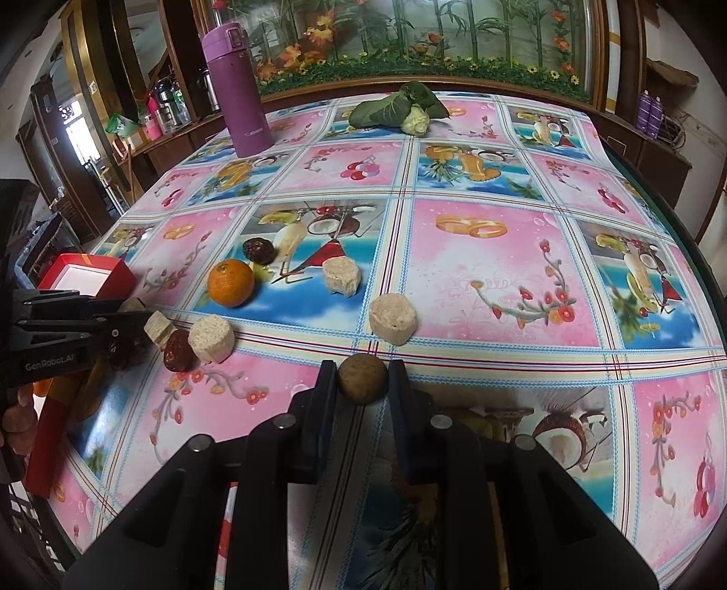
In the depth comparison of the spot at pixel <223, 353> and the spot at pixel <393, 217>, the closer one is the spot at pixel <223, 353>.
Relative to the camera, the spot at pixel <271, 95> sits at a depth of 40.2 in.
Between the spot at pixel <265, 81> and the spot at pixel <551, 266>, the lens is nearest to the spot at pixel <551, 266>.
